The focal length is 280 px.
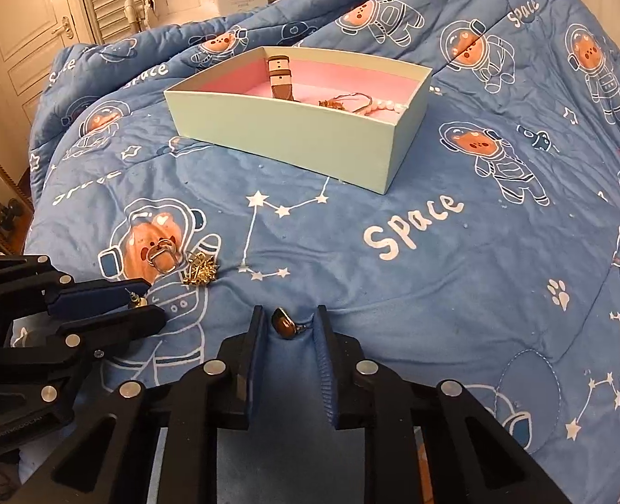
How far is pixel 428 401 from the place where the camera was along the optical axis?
0.224 ft

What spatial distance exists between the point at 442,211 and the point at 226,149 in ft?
0.54

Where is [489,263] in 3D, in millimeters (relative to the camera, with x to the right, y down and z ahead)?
(100, 7, 133)

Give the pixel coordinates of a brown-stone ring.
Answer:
[283,324]

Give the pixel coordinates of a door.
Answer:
(20, 28)

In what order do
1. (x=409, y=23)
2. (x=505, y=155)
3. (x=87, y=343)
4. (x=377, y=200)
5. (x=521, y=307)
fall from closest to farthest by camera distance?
(x=87, y=343), (x=521, y=307), (x=377, y=200), (x=505, y=155), (x=409, y=23)

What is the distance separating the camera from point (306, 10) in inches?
11.06

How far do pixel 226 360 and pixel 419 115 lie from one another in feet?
0.73

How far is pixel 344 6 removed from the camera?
296 mm

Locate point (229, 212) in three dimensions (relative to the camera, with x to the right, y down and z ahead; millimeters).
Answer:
(-47, -23, 160)

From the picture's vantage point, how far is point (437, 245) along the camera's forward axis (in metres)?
0.14

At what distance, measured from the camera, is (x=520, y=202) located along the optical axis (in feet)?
0.52

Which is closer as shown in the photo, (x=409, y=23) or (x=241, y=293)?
(x=241, y=293)

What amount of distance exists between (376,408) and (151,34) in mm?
469

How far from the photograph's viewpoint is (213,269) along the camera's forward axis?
13.3 cm

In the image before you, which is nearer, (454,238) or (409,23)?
(454,238)

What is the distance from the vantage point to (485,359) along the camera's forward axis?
0.10 m

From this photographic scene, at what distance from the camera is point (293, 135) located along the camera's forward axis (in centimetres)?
16.8

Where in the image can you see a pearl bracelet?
(379, 107)

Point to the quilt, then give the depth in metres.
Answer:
(449, 266), 0.134 metres

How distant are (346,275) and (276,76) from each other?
6.49 inches
